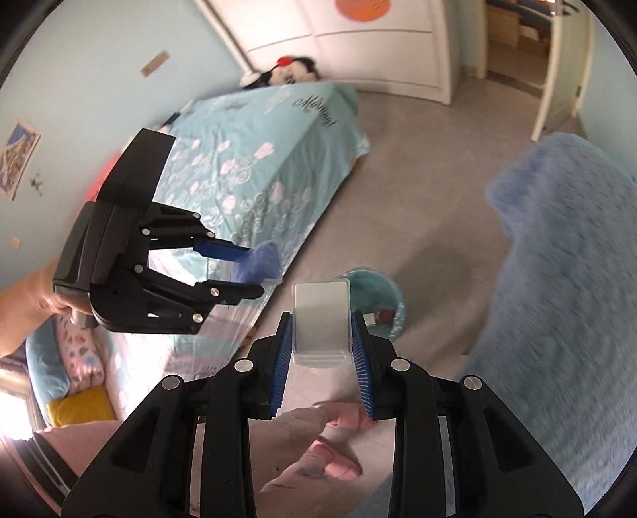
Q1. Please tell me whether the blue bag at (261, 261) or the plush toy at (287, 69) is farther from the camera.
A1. plush toy

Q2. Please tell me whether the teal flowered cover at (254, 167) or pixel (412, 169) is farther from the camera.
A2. pixel (412, 169)

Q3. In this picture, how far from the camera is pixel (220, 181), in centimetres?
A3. 76.9

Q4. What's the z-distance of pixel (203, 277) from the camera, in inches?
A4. 25.8

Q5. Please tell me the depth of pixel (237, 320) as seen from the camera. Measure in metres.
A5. 0.820

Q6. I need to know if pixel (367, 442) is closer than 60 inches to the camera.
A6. Yes.

